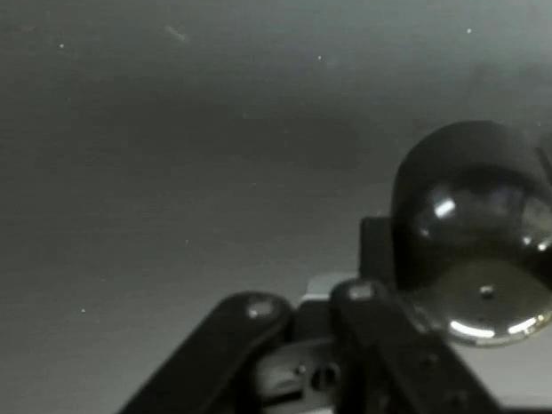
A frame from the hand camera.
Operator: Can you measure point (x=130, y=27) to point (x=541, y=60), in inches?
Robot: Around 7.3 in, point to point.
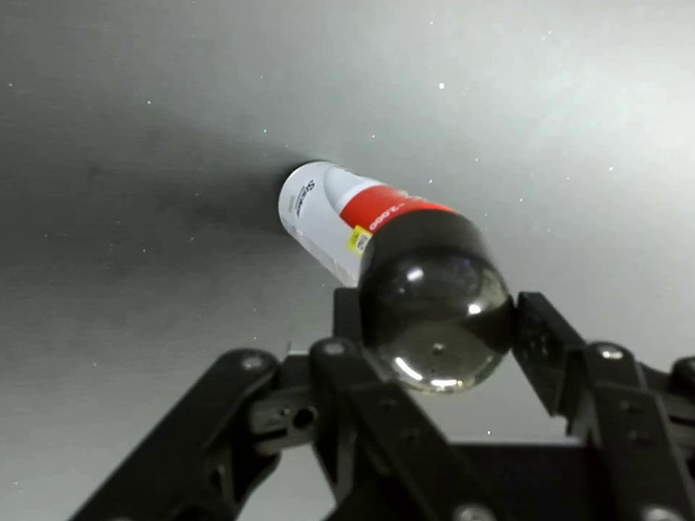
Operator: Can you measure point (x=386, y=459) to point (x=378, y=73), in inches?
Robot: Around 10.8 in, point to point.
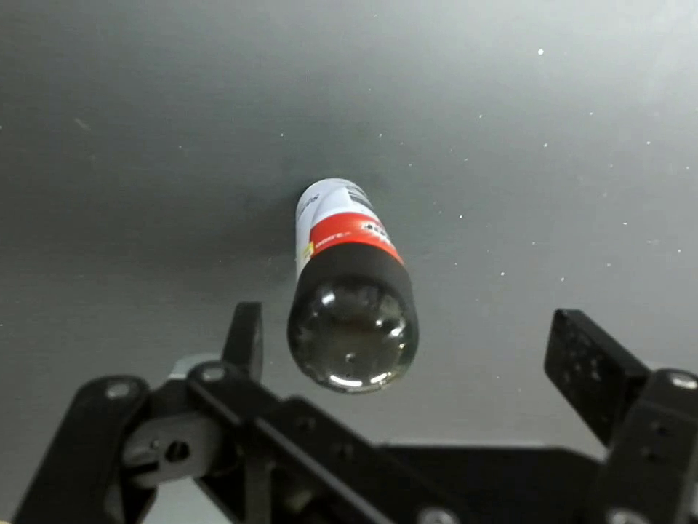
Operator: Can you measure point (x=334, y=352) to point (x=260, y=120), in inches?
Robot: Around 7.8 in, point to point.
